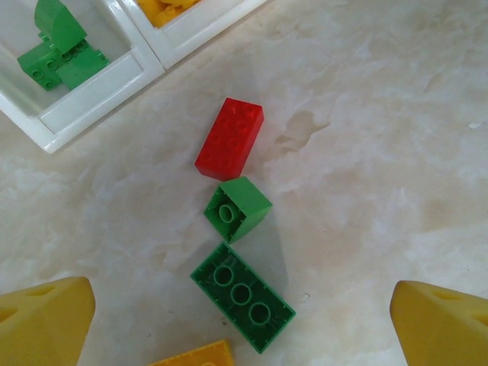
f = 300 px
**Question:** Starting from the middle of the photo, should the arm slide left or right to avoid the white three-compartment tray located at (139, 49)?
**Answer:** Right

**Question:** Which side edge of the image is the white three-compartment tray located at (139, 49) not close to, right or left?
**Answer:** Right

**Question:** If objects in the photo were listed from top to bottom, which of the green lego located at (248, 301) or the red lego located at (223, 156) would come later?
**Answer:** The green lego

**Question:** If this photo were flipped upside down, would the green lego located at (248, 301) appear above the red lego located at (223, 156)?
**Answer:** Yes

